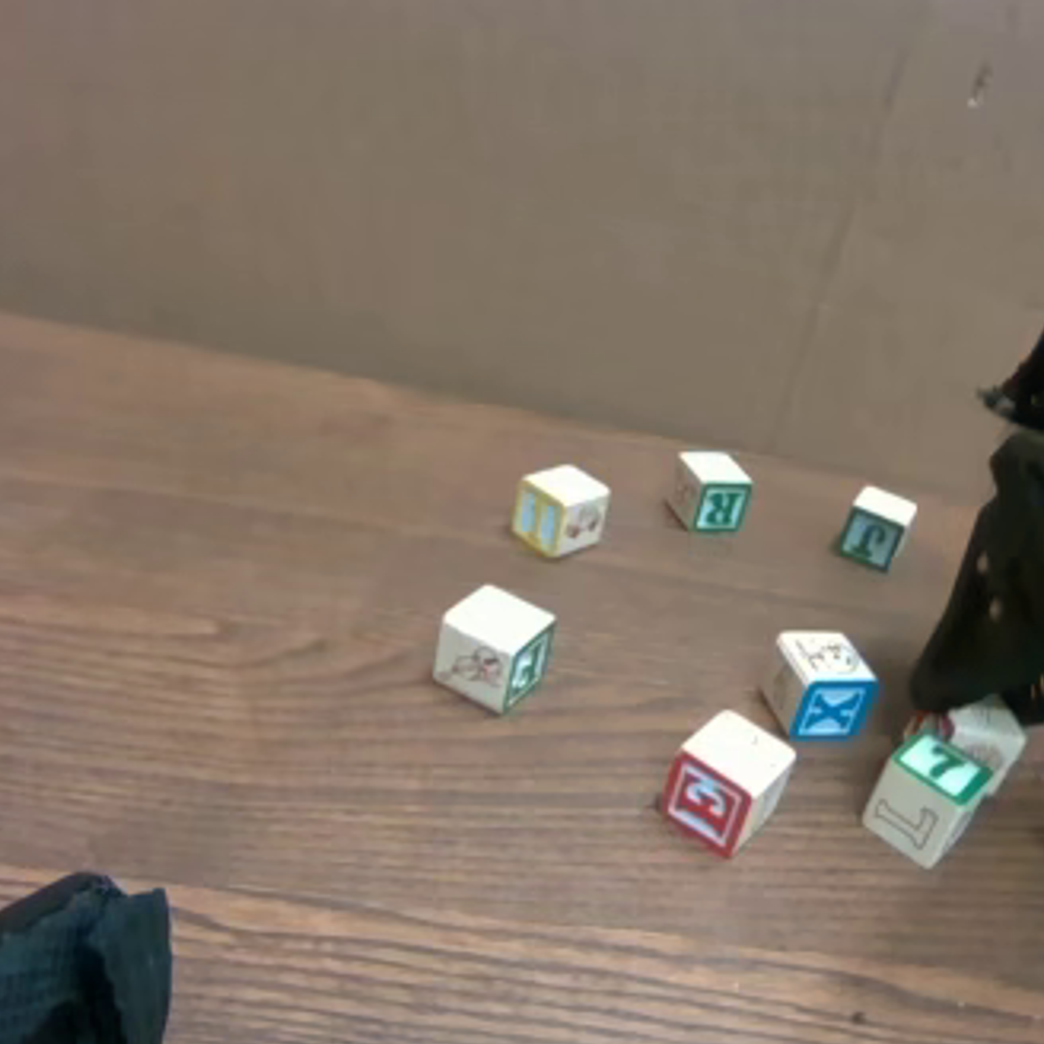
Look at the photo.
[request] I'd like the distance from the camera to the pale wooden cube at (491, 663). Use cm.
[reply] around 36.2cm
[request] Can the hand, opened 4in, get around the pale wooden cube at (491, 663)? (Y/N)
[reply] Y
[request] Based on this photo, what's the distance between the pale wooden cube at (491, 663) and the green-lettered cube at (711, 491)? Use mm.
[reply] around 189mm
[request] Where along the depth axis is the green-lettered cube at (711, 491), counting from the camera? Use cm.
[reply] around 51.3cm
